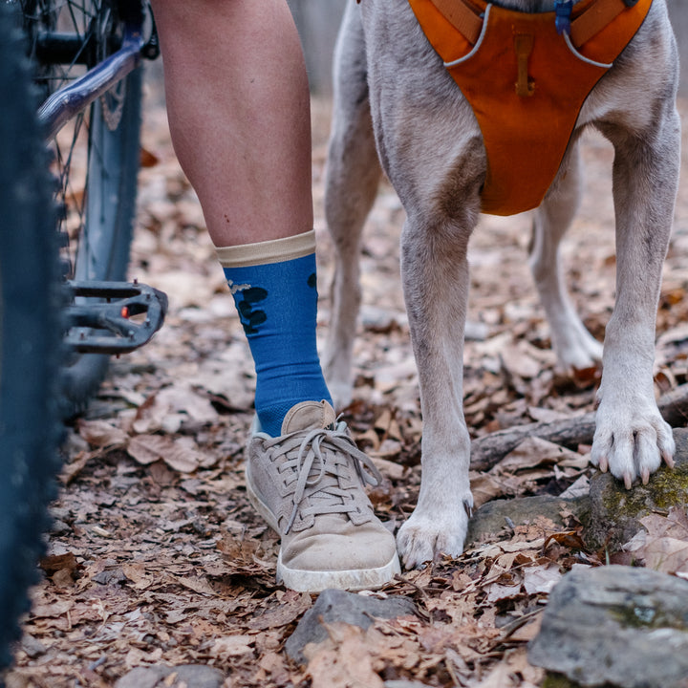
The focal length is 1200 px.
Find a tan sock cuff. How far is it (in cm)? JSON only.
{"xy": [268, 251], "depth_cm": 115.2}
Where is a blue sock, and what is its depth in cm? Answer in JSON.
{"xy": [279, 322], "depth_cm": 116.8}
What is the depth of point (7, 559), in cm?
83.8
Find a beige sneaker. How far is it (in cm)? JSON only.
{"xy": [320, 503], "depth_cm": 110.5}
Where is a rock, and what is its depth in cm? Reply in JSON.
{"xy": [343, 614], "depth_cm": 95.1}
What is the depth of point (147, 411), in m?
1.53
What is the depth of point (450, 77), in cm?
107.1
